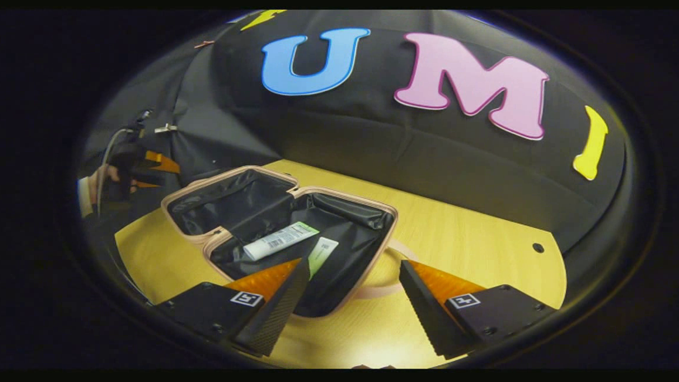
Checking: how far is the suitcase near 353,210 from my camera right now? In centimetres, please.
38.0

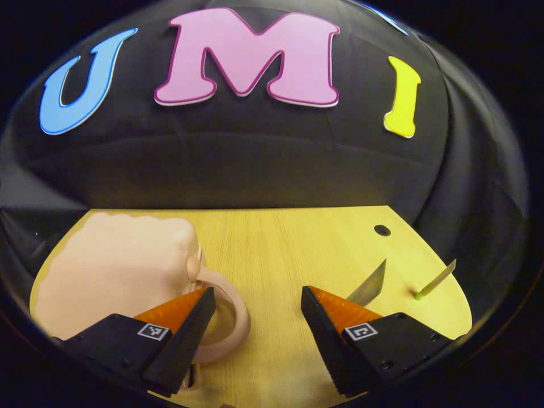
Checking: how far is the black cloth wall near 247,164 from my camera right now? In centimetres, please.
37.5

